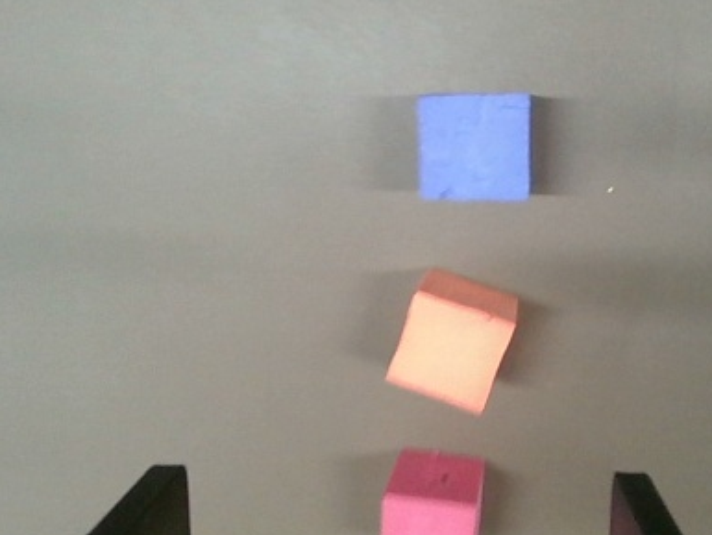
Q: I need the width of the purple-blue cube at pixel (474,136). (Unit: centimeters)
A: 6.0 centimeters
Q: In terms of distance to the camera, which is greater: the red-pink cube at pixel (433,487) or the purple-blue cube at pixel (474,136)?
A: The red-pink cube
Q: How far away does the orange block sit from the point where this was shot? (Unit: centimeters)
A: 42.2 centimeters
